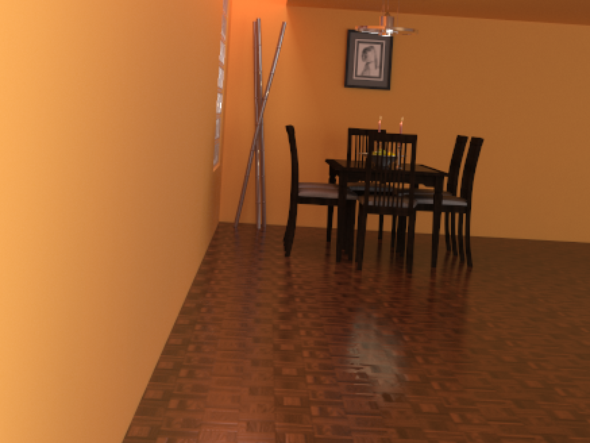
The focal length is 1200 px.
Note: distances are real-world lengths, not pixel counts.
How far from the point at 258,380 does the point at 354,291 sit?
2178 millimetres

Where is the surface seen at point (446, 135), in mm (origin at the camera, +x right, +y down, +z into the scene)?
(1190, -676, 9378)

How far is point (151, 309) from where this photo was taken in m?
3.79

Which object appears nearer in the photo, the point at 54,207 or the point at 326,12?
the point at 54,207

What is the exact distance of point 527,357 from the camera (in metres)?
4.61

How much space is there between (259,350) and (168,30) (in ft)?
4.35

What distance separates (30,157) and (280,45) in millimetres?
7406

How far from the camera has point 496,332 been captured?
5111 millimetres

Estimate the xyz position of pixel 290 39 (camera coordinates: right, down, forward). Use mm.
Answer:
(-32, -1417, 9275)

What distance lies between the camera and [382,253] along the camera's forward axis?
7.87 meters

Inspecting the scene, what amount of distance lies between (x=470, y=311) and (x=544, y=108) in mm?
4103

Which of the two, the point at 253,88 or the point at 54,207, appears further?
the point at 253,88

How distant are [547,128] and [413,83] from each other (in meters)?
1.12

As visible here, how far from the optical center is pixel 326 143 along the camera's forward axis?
9.36 meters

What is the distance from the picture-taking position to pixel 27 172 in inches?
65.1

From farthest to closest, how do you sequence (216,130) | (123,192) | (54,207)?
1. (216,130)
2. (123,192)
3. (54,207)

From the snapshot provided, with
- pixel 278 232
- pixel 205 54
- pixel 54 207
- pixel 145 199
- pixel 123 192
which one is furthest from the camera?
pixel 278 232

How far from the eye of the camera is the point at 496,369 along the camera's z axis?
4.35m

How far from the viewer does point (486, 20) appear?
930 centimetres

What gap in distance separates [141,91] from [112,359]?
689 mm

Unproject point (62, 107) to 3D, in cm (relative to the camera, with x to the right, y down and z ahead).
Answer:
(-37, -18, 190)

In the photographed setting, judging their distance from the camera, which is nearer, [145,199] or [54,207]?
[54,207]

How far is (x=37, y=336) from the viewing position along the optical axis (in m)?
1.82
